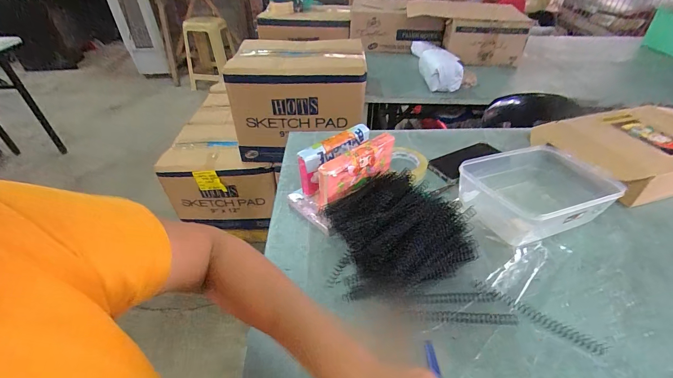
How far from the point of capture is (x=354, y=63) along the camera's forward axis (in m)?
1.18

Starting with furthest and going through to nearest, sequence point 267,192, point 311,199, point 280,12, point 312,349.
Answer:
point 280,12 > point 267,192 > point 311,199 > point 312,349

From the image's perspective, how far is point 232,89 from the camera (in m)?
1.20

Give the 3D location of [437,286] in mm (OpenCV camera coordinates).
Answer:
(140, 136, 450)

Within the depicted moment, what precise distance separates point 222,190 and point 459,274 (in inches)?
46.33

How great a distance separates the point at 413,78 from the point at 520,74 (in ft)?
2.18

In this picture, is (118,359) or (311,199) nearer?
(118,359)

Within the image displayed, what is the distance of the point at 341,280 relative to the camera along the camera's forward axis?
17.95 inches

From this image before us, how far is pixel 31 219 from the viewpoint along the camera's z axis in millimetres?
191

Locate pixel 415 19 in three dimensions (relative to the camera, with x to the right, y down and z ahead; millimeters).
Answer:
(402, -860, 1638)

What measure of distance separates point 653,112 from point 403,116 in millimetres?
823

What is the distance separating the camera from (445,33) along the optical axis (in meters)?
1.61

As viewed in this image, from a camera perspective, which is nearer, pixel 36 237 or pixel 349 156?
pixel 36 237

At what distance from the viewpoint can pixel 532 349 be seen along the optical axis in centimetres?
39.3

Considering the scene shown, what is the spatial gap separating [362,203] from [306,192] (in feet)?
0.34

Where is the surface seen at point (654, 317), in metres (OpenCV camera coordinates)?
(0.418, 0.169, 0.424)

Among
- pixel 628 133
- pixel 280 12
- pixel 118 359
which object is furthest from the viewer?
pixel 280 12

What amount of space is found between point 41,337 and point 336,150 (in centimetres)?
43.9

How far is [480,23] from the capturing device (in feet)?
4.79

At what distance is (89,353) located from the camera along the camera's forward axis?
18.9 cm

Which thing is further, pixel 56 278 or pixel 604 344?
pixel 604 344

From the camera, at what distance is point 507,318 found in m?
0.42

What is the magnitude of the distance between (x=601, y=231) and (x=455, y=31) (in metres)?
1.27
